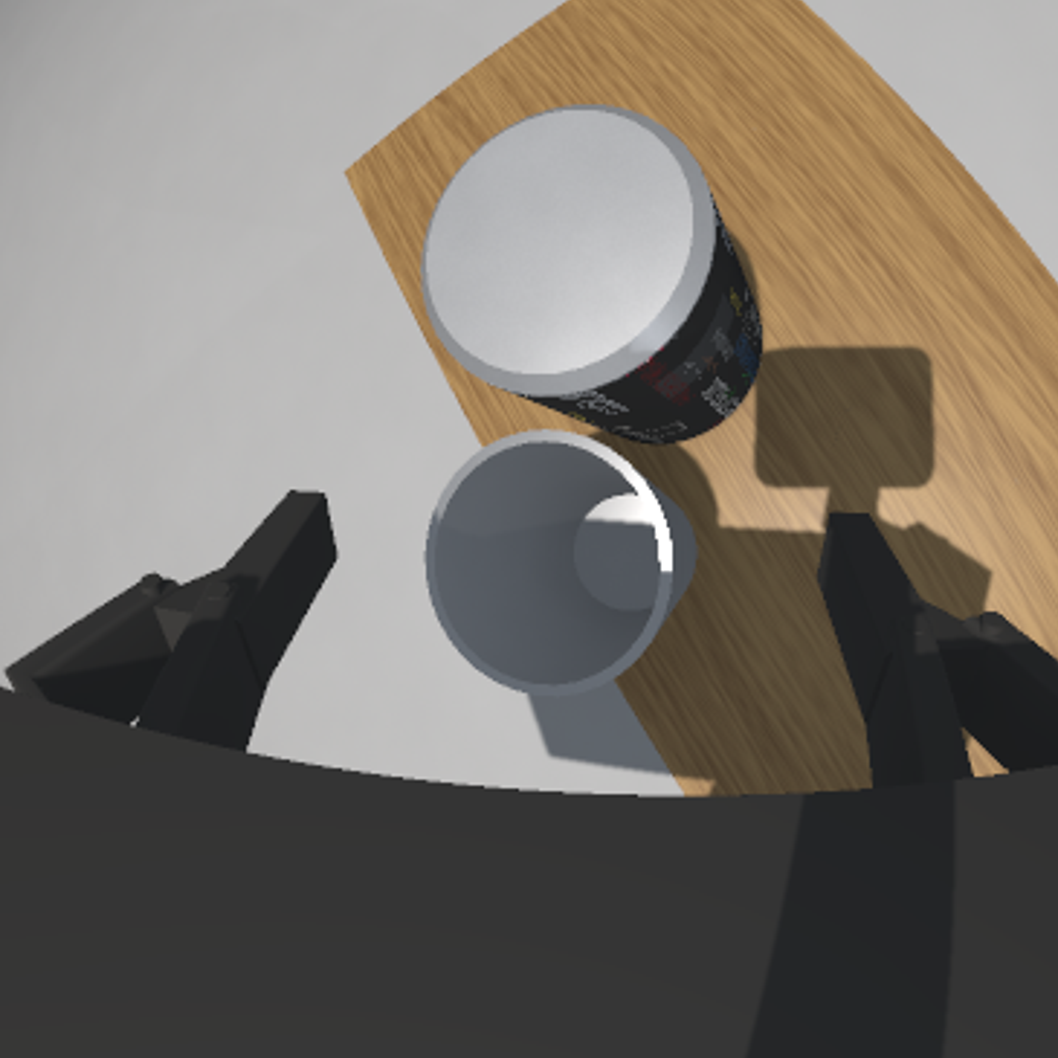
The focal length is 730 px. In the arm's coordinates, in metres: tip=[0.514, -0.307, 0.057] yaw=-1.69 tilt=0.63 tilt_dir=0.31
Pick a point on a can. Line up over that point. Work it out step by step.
Can: pixel (592, 276)
Spot straight below the gripper: (680, 534)
Error right in the image ≈ 0.002 m
Error up in the image ≈ 0.057 m
Image right, in the arm's axes = (cos(yaw), sin(yaw)) = (cos(-1.69), sin(-1.69)) = (-0.119, -0.993)
Image up, in the arm's axes = (-sin(yaw), cos(yaw)) = (0.993, -0.119)
Move = error right × image right + error up × image up = 0.002 × (-0.119, -0.993) + 0.057 × (0.993, -0.119) = (0.056, -0.009) m
New position = tip + move = (0.514, -0.307) + (0.056, -0.009) = (0.570, -0.316) m
Length of the move = √(0.056² + (-0.009)²) = 0.057 m
Lined up to begin with (within 0.02 m)? 0.057 ≥ 0.02, so no
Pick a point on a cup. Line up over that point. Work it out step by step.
Cup: pixel (555, 563)
Spot straight below the gripper: (680, 534)
Error right in the image ≈ -0.040 m
Error up in the image ≈ -0.012 m
Image right, in the arm's axes = (cos(yaw), sin(yaw)) = (cos(-1.69), sin(-1.69)) = (-0.119, -0.993)
Image up, in the arm's axes = (-sin(yaw), cos(yaw)) = (0.993, -0.119)
Move = error right × image right + error up × image up = -0.040 × (-0.119, -0.993) + (-0.012) × (0.993, -0.119) = (-0.007, 0.041) m
New position = tip + move = (0.514, -0.307) + (-0.007, 0.041) = (0.507, -0.266) m
Length of the move = √((-0.007)² + 0.041²) = 0.042 m
Lined up to begin with (within 0.02 m)? 0.042 ≥ 0.02, so no
